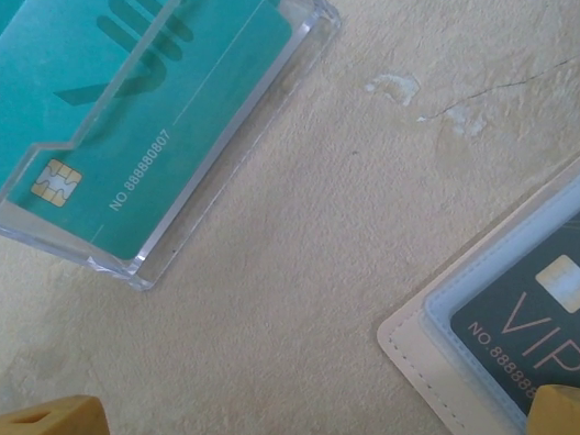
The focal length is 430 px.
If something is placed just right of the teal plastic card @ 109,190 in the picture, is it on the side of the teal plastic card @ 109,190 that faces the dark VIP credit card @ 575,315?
yes
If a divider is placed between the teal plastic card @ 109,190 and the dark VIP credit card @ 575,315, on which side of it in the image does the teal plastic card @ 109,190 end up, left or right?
left
